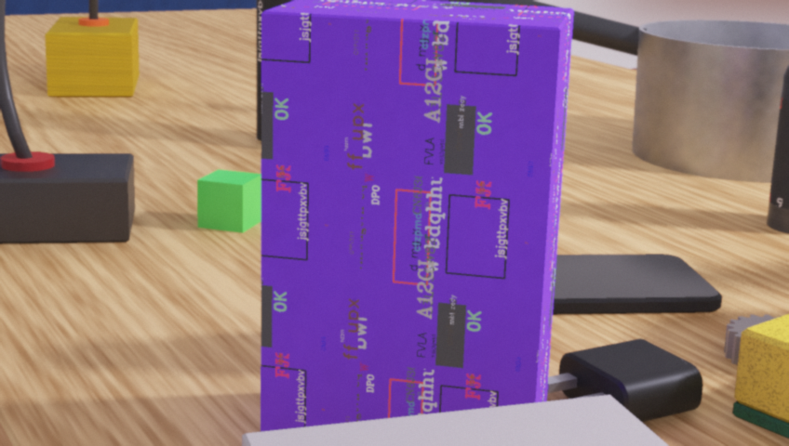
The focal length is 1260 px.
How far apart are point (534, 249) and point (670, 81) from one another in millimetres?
525

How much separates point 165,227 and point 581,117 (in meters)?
0.482

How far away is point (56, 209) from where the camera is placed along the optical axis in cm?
69.7

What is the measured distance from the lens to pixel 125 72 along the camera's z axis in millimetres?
1123

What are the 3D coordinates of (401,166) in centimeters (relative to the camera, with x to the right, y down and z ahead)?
(0.2, -1.9, 42.1)

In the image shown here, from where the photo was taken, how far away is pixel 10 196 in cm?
69.1

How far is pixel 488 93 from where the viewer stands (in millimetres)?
409

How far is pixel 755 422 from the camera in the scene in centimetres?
49.9

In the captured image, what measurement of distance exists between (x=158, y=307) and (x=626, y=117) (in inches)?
24.07

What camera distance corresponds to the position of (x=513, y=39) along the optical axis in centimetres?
40.3

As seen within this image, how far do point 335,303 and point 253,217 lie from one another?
316mm

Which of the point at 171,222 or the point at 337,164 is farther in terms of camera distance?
the point at 171,222

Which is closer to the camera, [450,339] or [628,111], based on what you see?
[450,339]

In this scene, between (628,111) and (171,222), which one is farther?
(628,111)

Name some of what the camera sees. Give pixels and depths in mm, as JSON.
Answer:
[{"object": "block", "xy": [229, 201], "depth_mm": 732}]

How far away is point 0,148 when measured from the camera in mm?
925

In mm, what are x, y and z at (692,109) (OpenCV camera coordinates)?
(213, -81, 900)

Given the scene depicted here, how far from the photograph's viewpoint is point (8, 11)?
3.998 m
